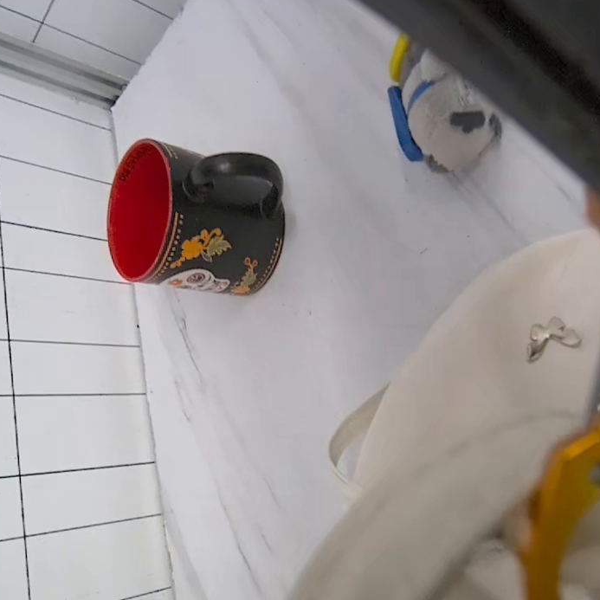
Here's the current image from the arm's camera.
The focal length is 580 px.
front-most of the small plush toy seen at x=433, y=139, the black mug = the small plush toy
longest extent of the black mug = 0.147 metres
